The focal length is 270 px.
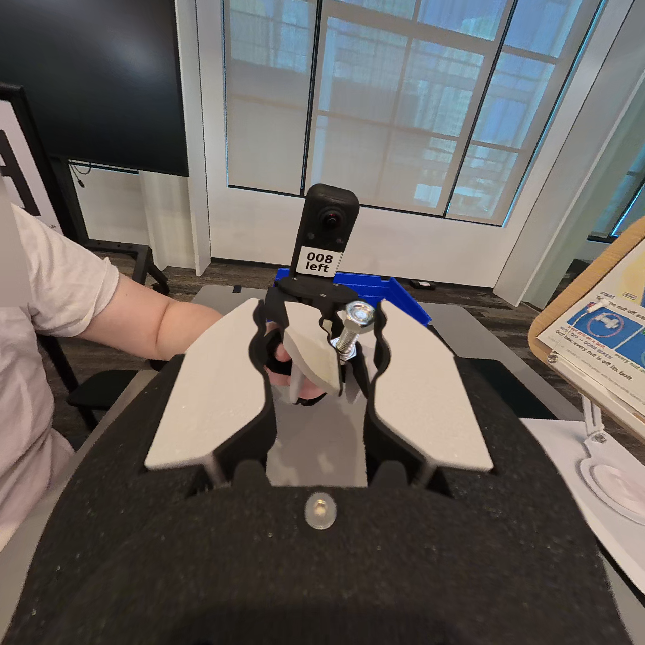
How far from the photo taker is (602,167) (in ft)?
8.133

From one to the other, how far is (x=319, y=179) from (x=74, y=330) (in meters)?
2.728

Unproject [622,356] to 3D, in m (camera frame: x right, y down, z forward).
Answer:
(0.337, 0.038, 0.304)

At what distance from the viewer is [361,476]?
32.7cm

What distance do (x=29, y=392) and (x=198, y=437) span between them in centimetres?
37.0

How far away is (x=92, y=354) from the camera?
4.857ft

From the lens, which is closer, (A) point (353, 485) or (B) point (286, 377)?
(B) point (286, 377)

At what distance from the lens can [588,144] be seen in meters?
2.415

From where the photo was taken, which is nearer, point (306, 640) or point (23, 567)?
point (306, 640)

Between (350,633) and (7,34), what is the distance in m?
1.972

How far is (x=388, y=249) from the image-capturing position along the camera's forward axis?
118.45 inches

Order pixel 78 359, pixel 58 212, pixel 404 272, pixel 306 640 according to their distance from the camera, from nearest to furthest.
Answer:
1. pixel 306 640
2. pixel 58 212
3. pixel 78 359
4. pixel 404 272

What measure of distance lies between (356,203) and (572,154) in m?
3.610

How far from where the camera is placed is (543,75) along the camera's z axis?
242.5 centimetres

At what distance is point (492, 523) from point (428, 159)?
10.701 feet

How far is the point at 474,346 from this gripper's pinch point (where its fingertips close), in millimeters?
607

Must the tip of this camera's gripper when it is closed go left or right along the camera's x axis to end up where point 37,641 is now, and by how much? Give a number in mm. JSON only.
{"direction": "left", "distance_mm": 39}

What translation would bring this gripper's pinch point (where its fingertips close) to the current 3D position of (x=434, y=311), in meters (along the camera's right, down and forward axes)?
(0.324, -0.021, 0.634)

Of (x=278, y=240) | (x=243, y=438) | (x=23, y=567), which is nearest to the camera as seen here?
(x=243, y=438)

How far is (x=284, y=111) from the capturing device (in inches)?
93.35

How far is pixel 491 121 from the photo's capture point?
8.415 ft

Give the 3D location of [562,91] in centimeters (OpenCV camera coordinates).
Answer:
(219.5, -211.2, 247.5)

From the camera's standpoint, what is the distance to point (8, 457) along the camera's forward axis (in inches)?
10.50

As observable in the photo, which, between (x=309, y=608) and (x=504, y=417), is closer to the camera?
(x=309, y=608)

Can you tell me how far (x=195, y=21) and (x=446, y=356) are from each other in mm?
3062

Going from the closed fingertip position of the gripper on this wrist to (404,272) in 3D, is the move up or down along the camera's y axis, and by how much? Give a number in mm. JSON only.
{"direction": "up", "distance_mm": 573}

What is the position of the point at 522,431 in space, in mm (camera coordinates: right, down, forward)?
(50, 27, 68)
